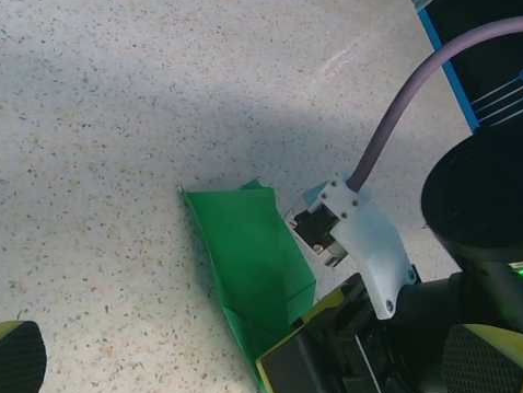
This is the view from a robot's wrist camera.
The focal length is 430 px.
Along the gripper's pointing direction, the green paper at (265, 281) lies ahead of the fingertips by 182 millimetres.
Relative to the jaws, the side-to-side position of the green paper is 16 millimetres to the right.
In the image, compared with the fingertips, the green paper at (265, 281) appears higher.
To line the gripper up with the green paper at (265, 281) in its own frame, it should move 16 millimetres to the right and 132 millimetres down.
